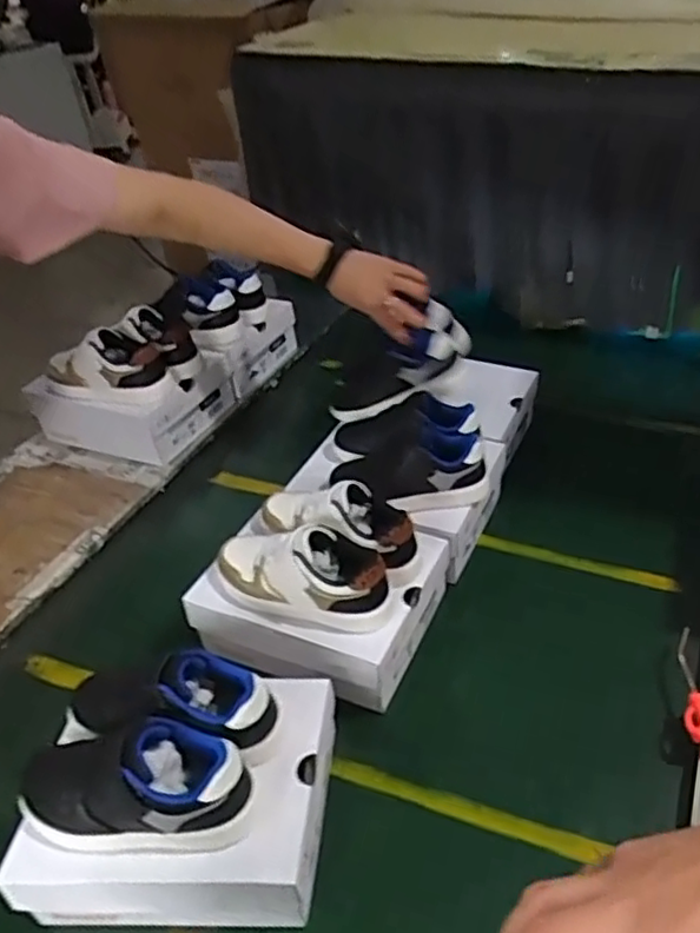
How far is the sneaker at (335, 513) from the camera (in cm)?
81.5
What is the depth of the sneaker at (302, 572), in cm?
76.0
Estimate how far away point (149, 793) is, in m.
0.542
